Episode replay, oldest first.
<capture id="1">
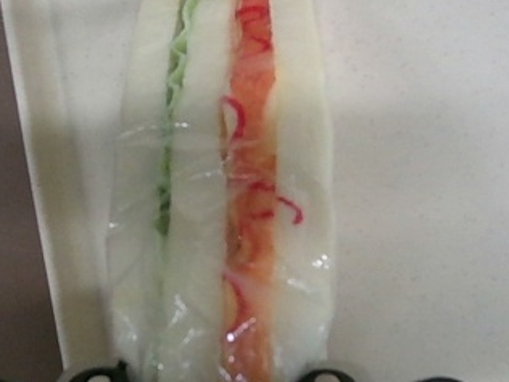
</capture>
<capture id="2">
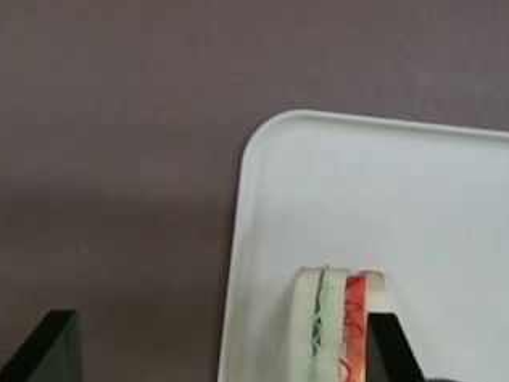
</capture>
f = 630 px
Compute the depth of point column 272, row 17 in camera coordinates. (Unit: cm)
Roughly 35.4 cm.
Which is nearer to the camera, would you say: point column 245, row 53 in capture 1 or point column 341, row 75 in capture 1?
Point column 245, row 53 in capture 1 is closer to the camera.
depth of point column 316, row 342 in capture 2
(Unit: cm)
Looks like 33.0 cm.
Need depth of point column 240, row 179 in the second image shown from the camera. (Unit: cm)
Depth: 35.5 cm.
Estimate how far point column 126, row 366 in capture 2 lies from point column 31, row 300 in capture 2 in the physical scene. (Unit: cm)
6.8 cm
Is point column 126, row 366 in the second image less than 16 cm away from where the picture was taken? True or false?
False.
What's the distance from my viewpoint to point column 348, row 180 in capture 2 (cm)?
I'd say 35.5 cm.
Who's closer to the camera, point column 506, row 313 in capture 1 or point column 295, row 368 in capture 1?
Looks like point column 295, row 368 in capture 1.
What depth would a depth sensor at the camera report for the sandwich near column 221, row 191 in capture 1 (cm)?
About 13.1 cm.
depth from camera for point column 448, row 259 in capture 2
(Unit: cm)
35.5 cm or so.
